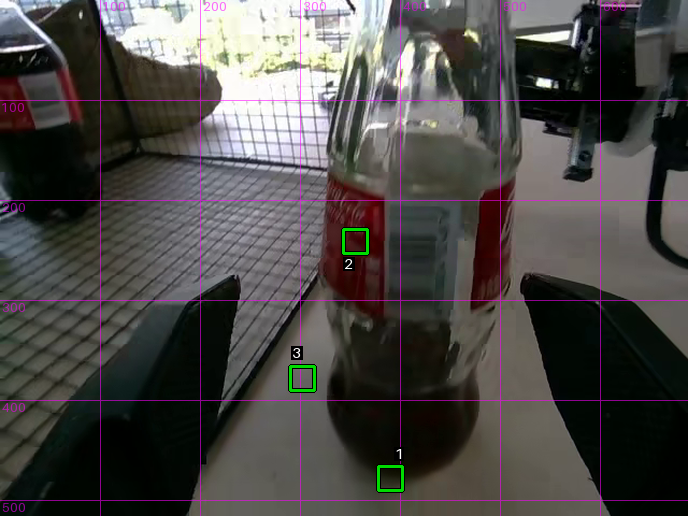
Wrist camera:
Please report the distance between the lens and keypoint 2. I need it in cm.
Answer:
10.9 cm
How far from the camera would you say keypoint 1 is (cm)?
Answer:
14.7 cm
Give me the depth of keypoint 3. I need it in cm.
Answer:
18.3 cm
